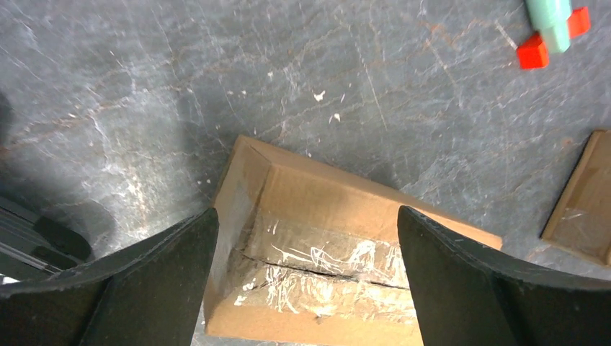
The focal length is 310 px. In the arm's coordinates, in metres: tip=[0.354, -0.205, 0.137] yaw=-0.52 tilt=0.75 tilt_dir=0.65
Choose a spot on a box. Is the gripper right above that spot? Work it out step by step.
Box: pixel (308, 285)
Spot straight below the gripper: (301, 208)
Error right in the image ≈ 0.004 m
Error up in the image ≈ -0.043 m
Image right, in the arm's axes = (cos(yaw), sin(yaw)) = (cos(-0.52), sin(-0.52)) = (0.868, -0.497)
Image up, in the arm's axes = (-sin(yaw), cos(yaw)) = (0.497, 0.868)
Move = error right × image right + error up × image up = 0.004 × (0.868, -0.497) + (-0.043) × (0.497, 0.868) = (-0.018, -0.039) m
New position = tip + move = (0.354, -0.205) + (-0.018, -0.039) = (0.336, -0.244) m
Length of the move = √((-0.018)² + (-0.039)²) = 0.043 m
Lined up (within 0.02 m)? 0.043 ≥ 0.02, so no
